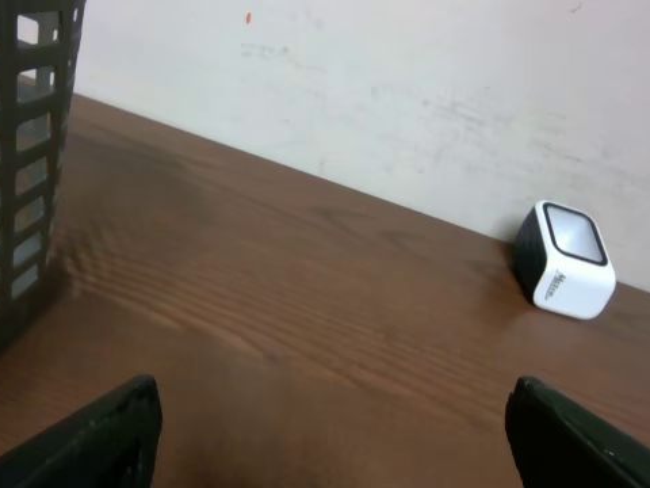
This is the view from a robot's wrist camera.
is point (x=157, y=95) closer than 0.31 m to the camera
No.

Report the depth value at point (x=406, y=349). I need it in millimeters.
Around 376 mm.

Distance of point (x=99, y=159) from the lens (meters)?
I'd estimate 0.494 m.

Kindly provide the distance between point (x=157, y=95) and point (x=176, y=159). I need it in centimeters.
Estimated: 12.7 cm.

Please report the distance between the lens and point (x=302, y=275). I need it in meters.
0.422 m or so.

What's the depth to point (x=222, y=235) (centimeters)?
44.1 cm.

